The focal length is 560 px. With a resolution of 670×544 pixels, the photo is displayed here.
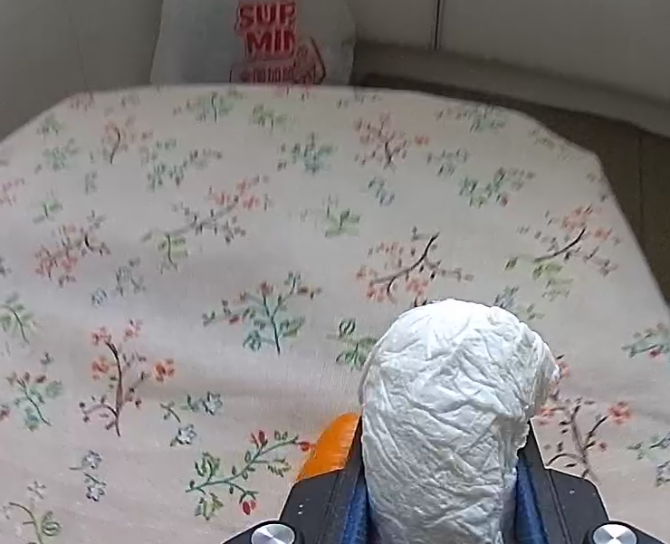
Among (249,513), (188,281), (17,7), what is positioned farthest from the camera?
(17,7)

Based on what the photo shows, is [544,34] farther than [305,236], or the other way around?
[544,34]

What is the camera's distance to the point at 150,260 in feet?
0.976

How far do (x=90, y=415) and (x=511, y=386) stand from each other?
20.5cm

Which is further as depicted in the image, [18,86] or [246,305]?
[18,86]

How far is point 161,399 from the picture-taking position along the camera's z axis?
23.6cm

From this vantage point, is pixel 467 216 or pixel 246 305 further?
pixel 467 216

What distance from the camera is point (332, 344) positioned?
248 mm

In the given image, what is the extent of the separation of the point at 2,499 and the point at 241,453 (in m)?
0.119

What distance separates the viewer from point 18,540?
191 mm

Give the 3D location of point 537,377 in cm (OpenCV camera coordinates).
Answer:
(3.8, 2.0, 10.0)

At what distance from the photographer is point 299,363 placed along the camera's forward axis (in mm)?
243

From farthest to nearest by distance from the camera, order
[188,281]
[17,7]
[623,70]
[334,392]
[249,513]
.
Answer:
[623,70] > [17,7] > [188,281] > [334,392] > [249,513]

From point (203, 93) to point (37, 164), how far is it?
0.145 m

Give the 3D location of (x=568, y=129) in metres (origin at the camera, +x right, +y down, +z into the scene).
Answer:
(0.361, -0.231, 0.810)

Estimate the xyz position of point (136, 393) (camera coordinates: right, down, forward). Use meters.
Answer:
(-0.092, 0.053, 0.240)

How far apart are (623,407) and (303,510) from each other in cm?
17.9

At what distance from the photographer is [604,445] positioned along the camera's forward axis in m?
0.202

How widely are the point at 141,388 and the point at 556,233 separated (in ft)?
0.751

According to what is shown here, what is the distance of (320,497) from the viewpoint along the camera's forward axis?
93 mm

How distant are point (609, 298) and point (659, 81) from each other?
26.02 inches

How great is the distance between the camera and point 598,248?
28.2 cm

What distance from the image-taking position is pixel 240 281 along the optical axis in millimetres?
281
